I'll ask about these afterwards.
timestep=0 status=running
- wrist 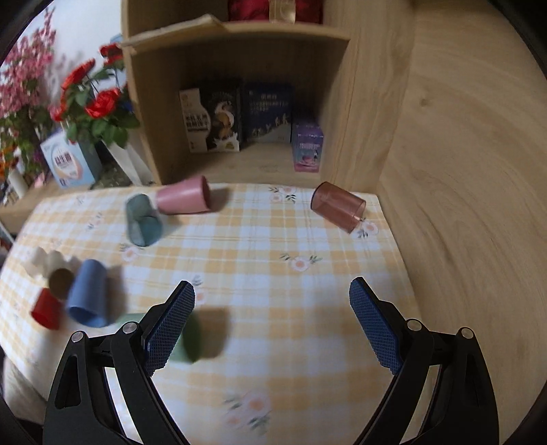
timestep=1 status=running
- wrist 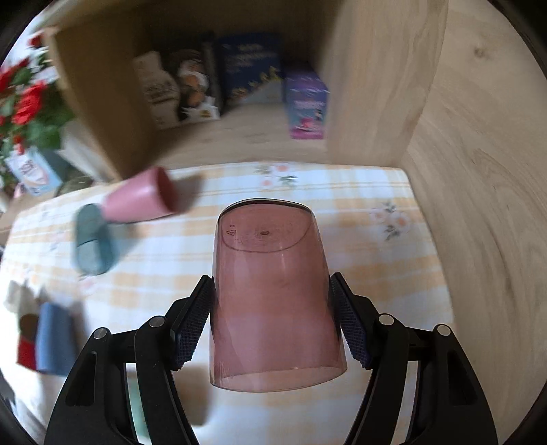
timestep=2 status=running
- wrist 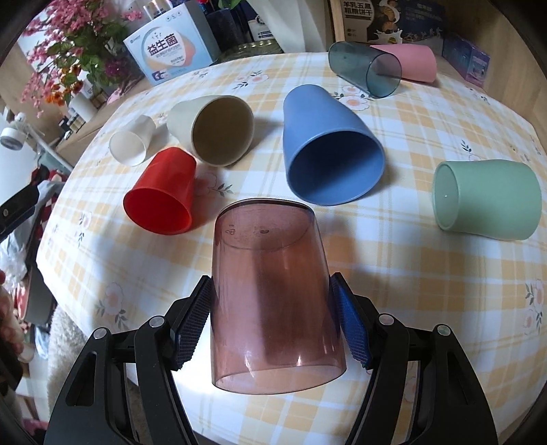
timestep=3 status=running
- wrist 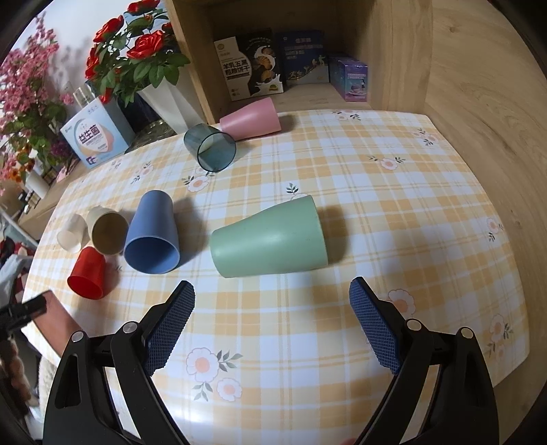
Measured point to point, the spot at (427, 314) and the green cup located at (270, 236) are 19.0 cm apart.
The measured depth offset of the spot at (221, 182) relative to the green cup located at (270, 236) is 14.6 cm.
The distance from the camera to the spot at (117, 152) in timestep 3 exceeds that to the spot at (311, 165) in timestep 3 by 26.4 cm.
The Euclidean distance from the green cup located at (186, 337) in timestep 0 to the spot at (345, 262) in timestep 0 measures 27.6 cm.
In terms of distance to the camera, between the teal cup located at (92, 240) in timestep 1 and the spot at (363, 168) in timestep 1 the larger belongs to the spot at (363, 168) in timestep 1.
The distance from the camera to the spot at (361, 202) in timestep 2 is 16.4 cm.
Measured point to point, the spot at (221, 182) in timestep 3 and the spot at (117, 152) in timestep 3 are 57.0 cm apart.
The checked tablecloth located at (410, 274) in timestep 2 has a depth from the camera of 13.0 cm.
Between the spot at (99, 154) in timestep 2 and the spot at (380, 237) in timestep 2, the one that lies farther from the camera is the spot at (99, 154) in timestep 2.
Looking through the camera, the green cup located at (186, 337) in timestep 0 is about 22.7 cm away.
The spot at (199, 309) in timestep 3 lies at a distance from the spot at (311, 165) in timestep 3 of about 26.0 cm.
